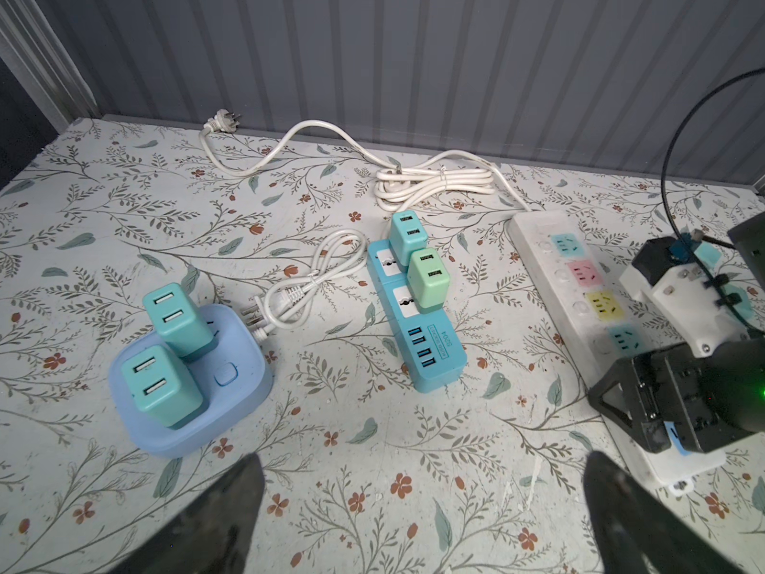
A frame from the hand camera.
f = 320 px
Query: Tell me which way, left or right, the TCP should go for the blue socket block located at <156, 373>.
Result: left
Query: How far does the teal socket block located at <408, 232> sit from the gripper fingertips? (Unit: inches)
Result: approximately 9.4 inches
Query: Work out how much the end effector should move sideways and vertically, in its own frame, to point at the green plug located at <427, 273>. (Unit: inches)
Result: right: 0.3 inches and down: 1.2 inches
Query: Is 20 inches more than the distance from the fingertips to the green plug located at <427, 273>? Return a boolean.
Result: true
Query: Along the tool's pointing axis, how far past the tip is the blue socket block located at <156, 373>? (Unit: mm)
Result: approximately 104 millimetres
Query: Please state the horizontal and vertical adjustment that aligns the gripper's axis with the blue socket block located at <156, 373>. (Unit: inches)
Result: left: 6.8 inches and down: 2.1 inches
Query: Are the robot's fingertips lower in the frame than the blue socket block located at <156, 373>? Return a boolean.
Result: true
